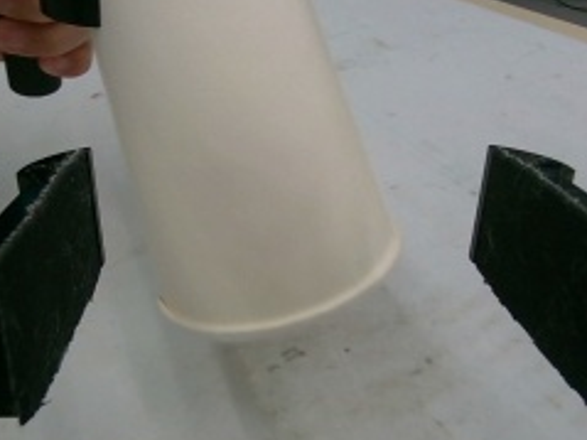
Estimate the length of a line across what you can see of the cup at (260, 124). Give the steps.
True size: about 6.4 cm
Edges: (129, 165), (345, 98)
Size in pixels = sqrt((345 - 129)^2 + (165 - 98)^2) = 226 px
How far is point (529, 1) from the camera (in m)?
2.46
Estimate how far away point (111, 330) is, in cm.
22.6
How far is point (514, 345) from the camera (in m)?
0.20
